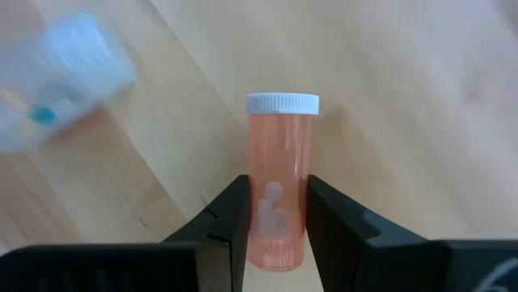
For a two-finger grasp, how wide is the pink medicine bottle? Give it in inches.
0.8 inches
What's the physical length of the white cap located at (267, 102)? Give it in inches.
1.0 inches
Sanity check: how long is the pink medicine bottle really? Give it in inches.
2.5 inches
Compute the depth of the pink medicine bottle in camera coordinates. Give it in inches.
3.5 inches
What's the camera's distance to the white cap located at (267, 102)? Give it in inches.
3.5 inches
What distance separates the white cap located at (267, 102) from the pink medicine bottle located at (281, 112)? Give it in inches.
0.2 inches
